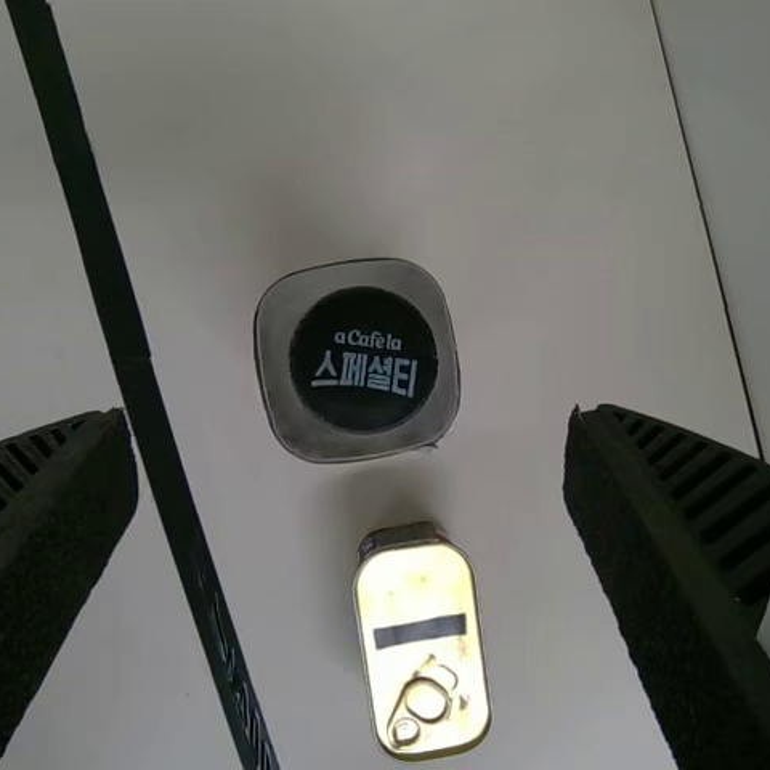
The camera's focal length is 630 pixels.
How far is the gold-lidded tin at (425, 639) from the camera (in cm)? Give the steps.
Actual span ≈ 5.5 cm
Edge pixels: (363, 649), (481, 632)
Apparent span = sqrt((481 - 363)^2 + (649 - 632)^2) = 119 px
Distance = focal length * actual span / apparent span = 630 * 5.5 / 119 = 29.1 cm
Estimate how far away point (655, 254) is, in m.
0.340
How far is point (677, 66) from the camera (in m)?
0.335
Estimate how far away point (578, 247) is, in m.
0.336
